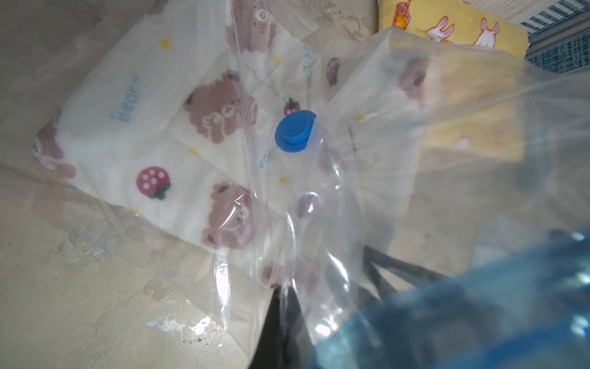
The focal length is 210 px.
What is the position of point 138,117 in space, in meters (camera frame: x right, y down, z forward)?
(-0.158, -0.061, 0.214)

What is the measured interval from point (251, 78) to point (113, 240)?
0.784 feet

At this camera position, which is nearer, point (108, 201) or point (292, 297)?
point (292, 297)

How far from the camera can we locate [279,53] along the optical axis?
29.0 centimetres

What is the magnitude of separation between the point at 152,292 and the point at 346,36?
0.440 meters

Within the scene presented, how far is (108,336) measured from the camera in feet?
0.735

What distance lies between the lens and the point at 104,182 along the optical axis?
0.213 m

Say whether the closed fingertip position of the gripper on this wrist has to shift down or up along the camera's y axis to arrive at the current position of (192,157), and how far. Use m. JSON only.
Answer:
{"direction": "up", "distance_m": 0.075}

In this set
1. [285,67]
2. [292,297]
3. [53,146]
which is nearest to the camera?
[292,297]

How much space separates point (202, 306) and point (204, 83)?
0.819 feet

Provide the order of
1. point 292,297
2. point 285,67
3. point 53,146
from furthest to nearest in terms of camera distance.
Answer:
point 285,67 → point 53,146 → point 292,297

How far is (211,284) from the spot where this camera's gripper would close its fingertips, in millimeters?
200

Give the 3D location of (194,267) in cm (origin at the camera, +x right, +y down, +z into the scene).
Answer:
(-11.6, 9.9, 25.0)

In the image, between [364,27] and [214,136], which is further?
[364,27]

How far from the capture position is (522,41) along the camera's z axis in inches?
17.78

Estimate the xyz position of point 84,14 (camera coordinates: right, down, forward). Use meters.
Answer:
(-0.228, -0.173, 0.228)

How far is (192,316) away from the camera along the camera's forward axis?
24.9cm

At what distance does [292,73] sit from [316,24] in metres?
0.092

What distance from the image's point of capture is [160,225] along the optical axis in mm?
232

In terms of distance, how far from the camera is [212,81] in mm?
242

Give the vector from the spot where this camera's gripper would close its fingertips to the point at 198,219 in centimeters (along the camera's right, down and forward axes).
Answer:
(-10.7, -0.9, 14.5)

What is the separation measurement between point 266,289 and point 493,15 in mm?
654

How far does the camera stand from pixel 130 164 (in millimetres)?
215

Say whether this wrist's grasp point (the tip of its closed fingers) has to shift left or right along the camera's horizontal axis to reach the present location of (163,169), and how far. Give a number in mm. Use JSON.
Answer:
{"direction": "left", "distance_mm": 138}

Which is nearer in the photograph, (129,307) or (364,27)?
(129,307)

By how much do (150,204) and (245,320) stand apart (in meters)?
0.177

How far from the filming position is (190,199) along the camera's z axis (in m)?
0.237
